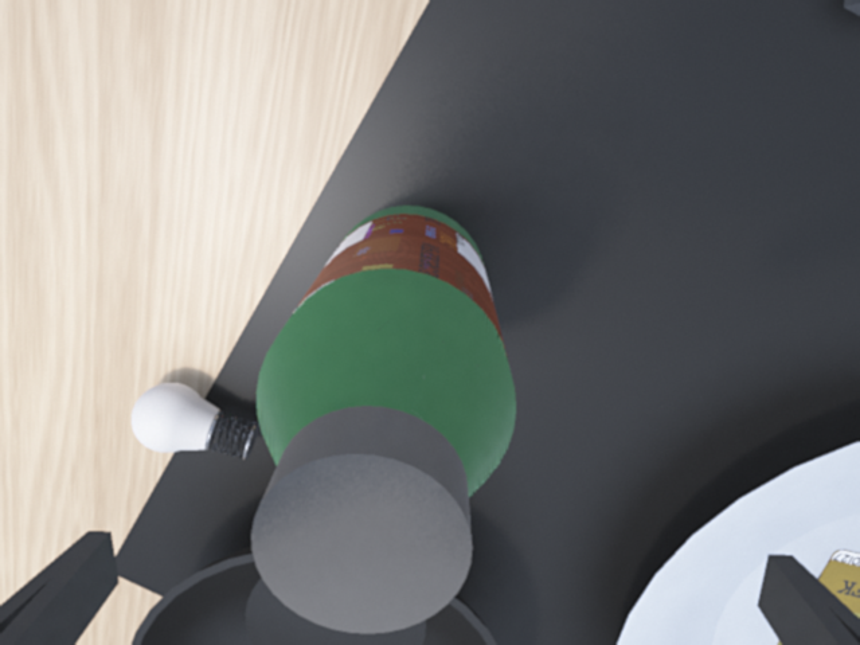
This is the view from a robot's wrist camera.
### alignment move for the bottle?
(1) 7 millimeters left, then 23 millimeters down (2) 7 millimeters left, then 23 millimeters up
(2)

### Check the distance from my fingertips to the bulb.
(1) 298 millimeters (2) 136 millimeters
(2)

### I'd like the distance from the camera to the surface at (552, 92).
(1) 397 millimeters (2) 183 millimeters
(2)

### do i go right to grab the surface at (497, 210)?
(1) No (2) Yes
(2)

